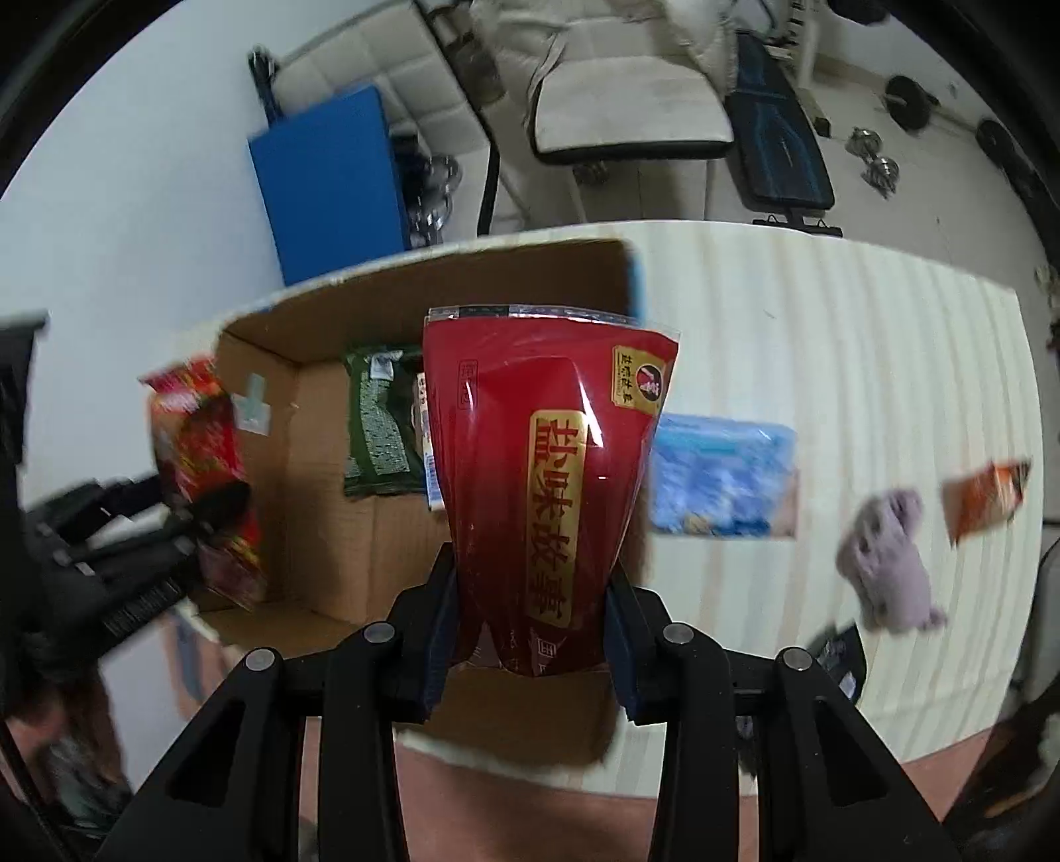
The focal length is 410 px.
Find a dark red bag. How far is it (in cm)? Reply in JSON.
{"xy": [546, 402], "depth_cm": 9.1}
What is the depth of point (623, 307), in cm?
21.5
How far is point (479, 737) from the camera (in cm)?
16.3
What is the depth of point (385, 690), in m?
0.061
